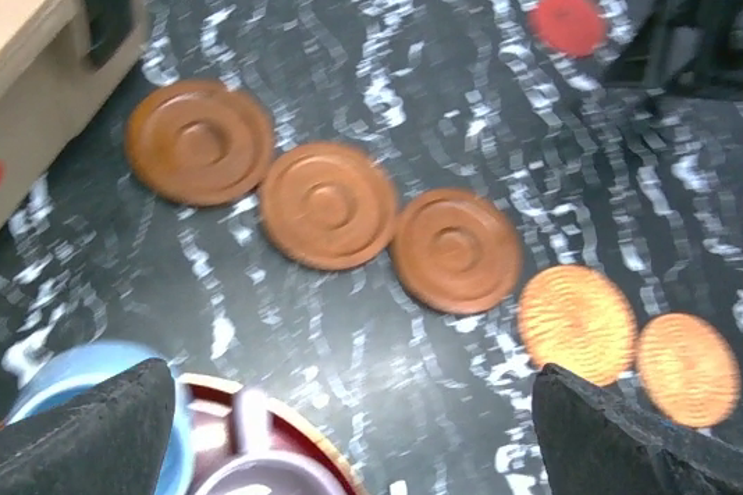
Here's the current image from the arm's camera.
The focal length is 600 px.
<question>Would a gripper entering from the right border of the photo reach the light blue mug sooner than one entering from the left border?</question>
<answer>no</answer>
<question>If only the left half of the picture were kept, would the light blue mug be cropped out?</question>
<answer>no</answer>
